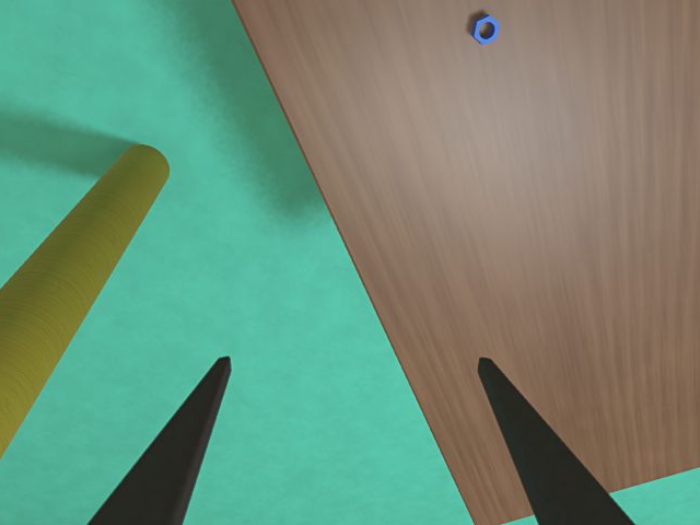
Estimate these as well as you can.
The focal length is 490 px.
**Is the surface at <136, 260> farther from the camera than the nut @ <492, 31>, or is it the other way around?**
The surface at <136, 260>, by depth.

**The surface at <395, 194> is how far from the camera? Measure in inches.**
Approximately 12.5in.

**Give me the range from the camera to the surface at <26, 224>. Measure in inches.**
Depth: 38.4in.

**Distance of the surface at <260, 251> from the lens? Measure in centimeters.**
The depth is 105.3cm.

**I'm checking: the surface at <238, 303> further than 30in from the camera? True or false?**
true

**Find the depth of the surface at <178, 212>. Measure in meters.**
Somewhere near 0.990m.

